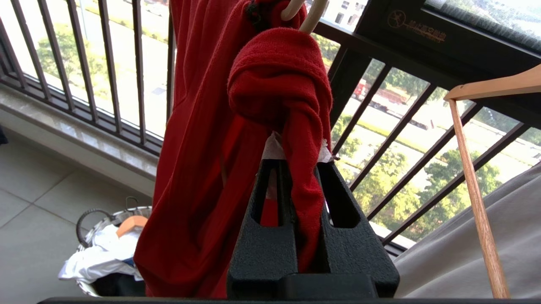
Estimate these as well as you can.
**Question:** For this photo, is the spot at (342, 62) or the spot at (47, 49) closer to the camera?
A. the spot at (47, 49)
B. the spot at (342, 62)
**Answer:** B

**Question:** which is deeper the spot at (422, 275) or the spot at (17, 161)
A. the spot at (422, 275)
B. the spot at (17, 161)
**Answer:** B

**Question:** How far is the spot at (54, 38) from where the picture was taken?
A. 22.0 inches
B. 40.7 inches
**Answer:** B

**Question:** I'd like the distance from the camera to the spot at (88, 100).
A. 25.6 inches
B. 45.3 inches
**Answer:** B

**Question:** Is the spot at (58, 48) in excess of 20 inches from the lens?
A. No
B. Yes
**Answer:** B

